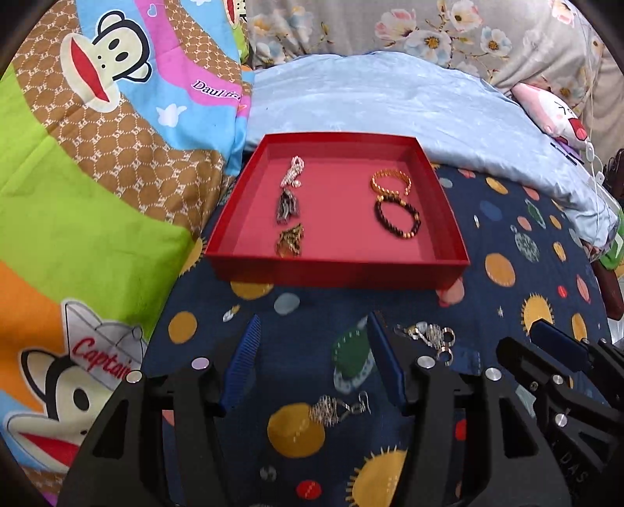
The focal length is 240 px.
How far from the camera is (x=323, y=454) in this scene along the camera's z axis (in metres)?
0.14

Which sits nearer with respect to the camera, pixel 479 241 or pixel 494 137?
pixel 479 241

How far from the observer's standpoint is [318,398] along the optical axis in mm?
169

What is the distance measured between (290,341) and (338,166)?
266 mm

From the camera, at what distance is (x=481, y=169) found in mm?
333

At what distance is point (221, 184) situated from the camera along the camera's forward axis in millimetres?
310

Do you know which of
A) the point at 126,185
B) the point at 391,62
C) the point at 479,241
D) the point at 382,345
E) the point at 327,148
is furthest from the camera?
the point at 391,62

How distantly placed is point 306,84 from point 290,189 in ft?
1.41

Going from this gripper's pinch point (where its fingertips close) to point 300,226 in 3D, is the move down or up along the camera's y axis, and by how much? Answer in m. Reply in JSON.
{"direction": "up", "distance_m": 0.065}

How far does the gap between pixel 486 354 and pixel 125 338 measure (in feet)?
1.16

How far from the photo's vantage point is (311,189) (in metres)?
0.32

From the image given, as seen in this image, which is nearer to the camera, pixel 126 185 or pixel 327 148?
pixel 126 185

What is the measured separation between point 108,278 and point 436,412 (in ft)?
0.83

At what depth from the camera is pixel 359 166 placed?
34.9 cm

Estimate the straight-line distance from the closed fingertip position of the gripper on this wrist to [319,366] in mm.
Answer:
81

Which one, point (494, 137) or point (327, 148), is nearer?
point (327, 148)

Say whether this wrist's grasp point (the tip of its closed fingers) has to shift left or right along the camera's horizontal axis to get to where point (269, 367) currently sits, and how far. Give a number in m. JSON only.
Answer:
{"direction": "left", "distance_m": 0.036}

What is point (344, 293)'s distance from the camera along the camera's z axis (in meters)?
0.22

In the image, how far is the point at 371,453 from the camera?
5.37 inches

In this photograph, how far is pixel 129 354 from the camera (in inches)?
6.93

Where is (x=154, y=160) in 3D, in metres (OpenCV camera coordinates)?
(-0.218, -0.129, 0.262)

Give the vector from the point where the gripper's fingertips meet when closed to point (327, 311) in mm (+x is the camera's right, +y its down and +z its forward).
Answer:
(14, 18, 85)

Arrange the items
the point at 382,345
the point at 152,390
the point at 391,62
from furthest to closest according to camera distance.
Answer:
1. the point at 391,62
2. the point at 382,345
3. the point at 152,390

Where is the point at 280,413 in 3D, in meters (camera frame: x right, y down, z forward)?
(-0.026, 0.129, 0.162)

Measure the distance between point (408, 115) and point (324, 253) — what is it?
36.8cm

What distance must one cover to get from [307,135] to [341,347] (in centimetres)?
30.2

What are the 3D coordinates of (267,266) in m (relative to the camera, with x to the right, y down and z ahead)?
(-0.039, 0.011, 0.207)
